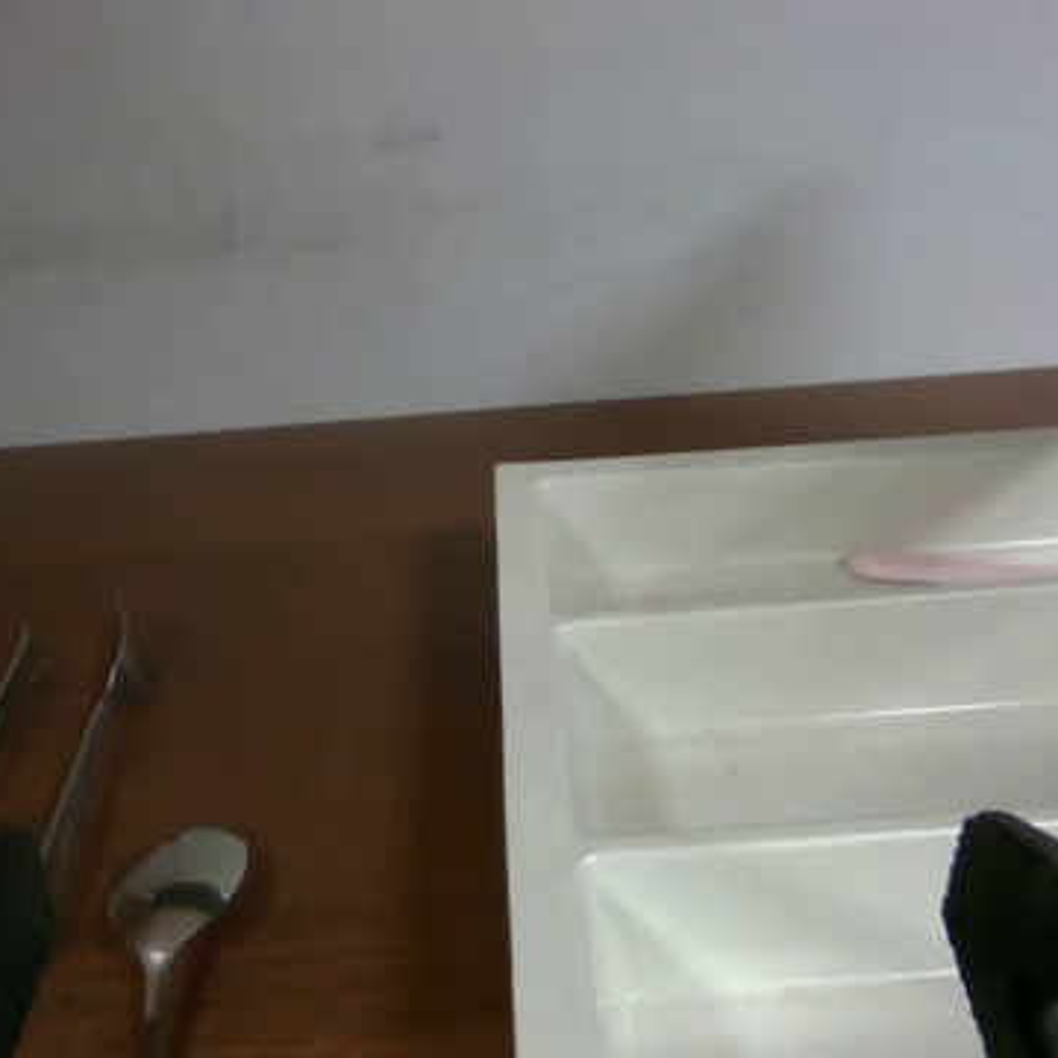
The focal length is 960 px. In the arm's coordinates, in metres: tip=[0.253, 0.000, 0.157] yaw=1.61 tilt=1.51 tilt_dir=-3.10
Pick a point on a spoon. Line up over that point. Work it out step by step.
Spoon: at (180, 886)
Where the gripper would land: below the picture
Offset right in the picture ≈ -0.115 m
Offset up in the picture ≈ 0.142 m
Picture right, in the arm's axes = (cos(yaw), sin(yaw)) = (cos(1.61), sin(1.61)) = (-0.039, 0.999)
Picture up, in the arm's axes = (-sin(yaw), cos(yaw)) = (-0.999, -0.039)
Move = offset right × picture right + offset up × picture up = -0.115 × (-0.039, 0.999) + 0.142 × (-0.999, -0.039) = (-0.137, -0.120) m
New position = tip + move = (0.253, 0.000) + (-0.137, -0.120) = (0.116, -0.120) m
Distance to move = √((-0.137)² + (-0.120)²) = 0.182 m
Lined up already (within 0.02 m)? 0.182 ≥ 0.02, so no
